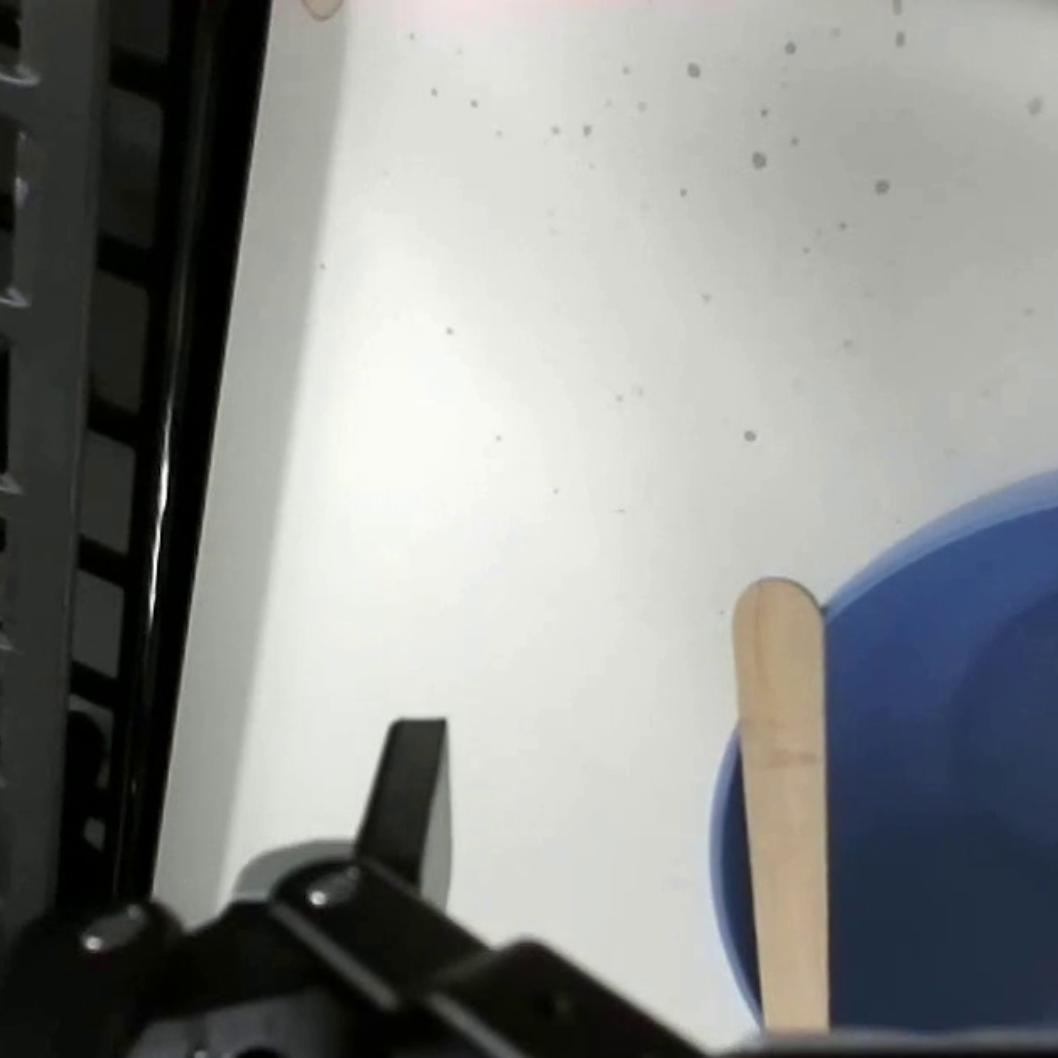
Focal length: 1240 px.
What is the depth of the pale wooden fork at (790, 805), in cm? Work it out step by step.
Real span ≈ 1.5 cm
Endpoints: (745, 807), (828, 804)
Span in the image = √((828 − 745)² + (807 − 804)²) = 83 px
Depth = focal length × real span / span in the image = 1240 × 1.5 / 83 = 22.4 cm
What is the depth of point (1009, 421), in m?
0.261
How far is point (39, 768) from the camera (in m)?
0.371
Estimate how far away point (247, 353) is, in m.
0.326
